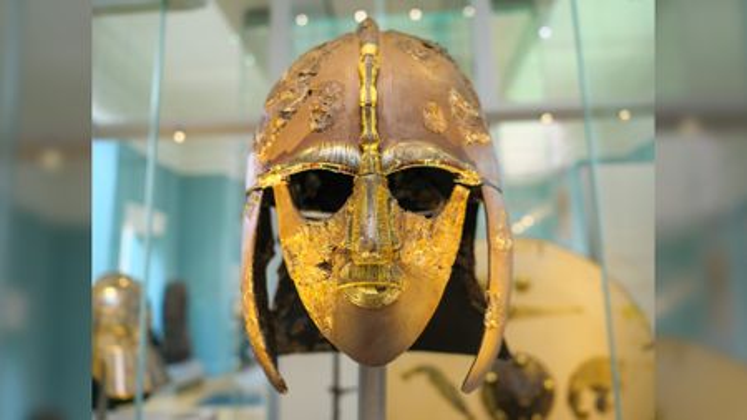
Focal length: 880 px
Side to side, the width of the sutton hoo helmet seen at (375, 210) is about 221 mm.
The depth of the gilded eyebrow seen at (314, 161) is 735 mm.
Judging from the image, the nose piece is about 107 mm long.
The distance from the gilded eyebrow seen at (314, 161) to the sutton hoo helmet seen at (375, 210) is 69 mm.
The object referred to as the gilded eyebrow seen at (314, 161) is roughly 87 mm long.
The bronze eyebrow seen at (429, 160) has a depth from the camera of 734 mm.
